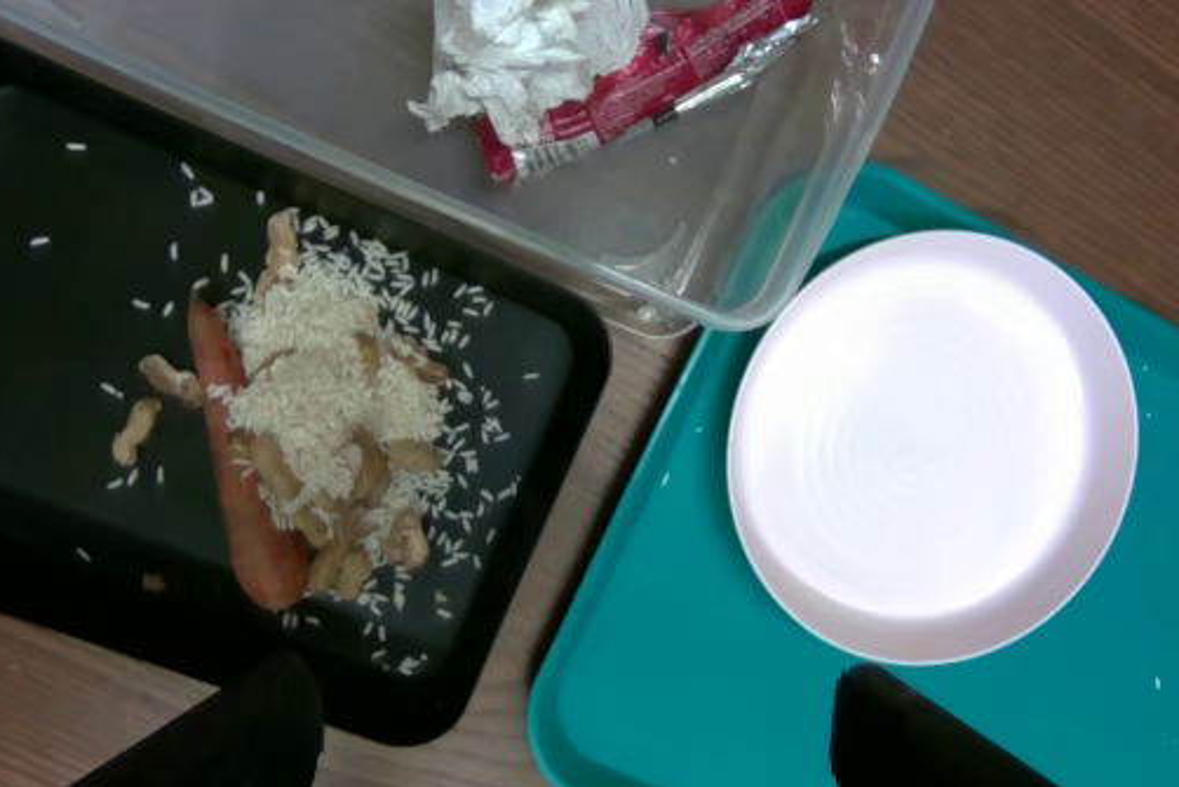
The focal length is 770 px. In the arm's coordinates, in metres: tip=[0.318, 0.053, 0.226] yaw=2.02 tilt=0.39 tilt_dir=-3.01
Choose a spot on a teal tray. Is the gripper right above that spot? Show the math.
Teal tray: at (1159, 696)
Going straight down, the gripper lands at: (507, 457)
Gap right in the image ≈ 0.321 m
Gap up in the image ≈ -0.121 m
Image right, in the arm's axes = (cos(yaw), sin(yaw)) = (cos(2.02), sin(2.02)) = (-0.434, 0.901)
Image up, in the arm's axes = (-sin(yaw), cos(yaw)) = (-0.901, -0.434)
Move = gap right × image right + gap up × image up = 0.321 × (-0.434, 0.901) + (-0.121) × (-0.901, -0.434) = (-0.030, 0.342) m
New position = tip + move = (0.318, 0.053) + (-0.030, 0.342) = (0.288, 0.395) m
Length of the move = √((-0.030)² + 0.342²) = 0.343 m
Lined up (within 0.02 m)? 0.343 ≥ 0.02, so no
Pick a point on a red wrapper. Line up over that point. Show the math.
Red wrapper: at (696, 38)
Going straight down, the gripper lands at: (507, 457)
Gap right in the image ≈ 0.070 m
Gap up in the image ≈ 0.164 m
Image right, in the arm's axes = (cos(yaw), sin(yaw)) = (cos(2.02), sin(2.02)) = (-0.434, 0.901)
Image up, in the arm's axes = (-sin(yaw), cos(yaw)) = (-0.901, -0.434)
Move = gap right × image right + gap up × image up = 0.070 × (-0.434, 0.901) + 0.164 × (-0.901, -0.434) = (-0.178, -0.008) m
New position = tip + move = (0.318, 0.053) + (-0.178, -0.008) = (0.140, 0.045) m
Length of the move = √((-0.178)² + (-0.008)²) = 0.178 m
Already lined up (within 0.02 m)? 0.178 ≥ 0.02, so no
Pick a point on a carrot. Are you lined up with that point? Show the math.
Carrot: at (266, 550)
Going straight down, the gripper lands at: (507, 457)
Gap right in the image ≈ -0.093 m
Gap up in the image ≈ -0.033 m
Image right, in the arm's axes = (cos(yaw), sin(yaw)) = (cos(2.02), sin(2.02)) = (-0.434, 0.901)
Image up, in the arm's axes = (-sin(yaw), cos(yaw)) = (-0.901, -0.434)
Move = gap right × image right + gap up × image up = -0.093 × (-0.434, 0.901) + (-0.033) × (-0.901, -0.434) = (0.070, -0.069) m
New position = tip + move = (0.318, 0.053) + (0.070, -0.069) = (0.388, -0.016) m
Length of the move = √(0.070² + (-0.069)²) = 0.098 m
Lined up (within 0.02 m)? 0.098 ≥ 0.02, so no
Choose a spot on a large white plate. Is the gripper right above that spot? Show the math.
Large white plate: at (935, 424)
Going straight down, the gripper lands at: (507, 457)
Gap right in the image ≈ 0.190 m
Gap up in the image ≈ 0.015 m
Image right, in the arm's axes = (cos(yaw), sin(yaw)) = (cos(2.02), sin(2.02)) = (-0.434, 0.901)
Image up, in the arm's axes = (-sin(yaw), cos(yaw)) = (-0.901, -0.434)
Move = gap right × image right + gap up × image up = 0.190 × (-0.434, 0.901) + 0.015 × (-0.901, -0.434) = (-0.096, 0.165) m
New position = tip + move = (0.318, 0.053) + (-0.096, 0.165) = (0.222, 0.218) m
Length of the move = √((-0.096)² + 0.165²) = 0.191 m
Lined up (within 0.02 m)? 0.191 ≥ 0.02, so no
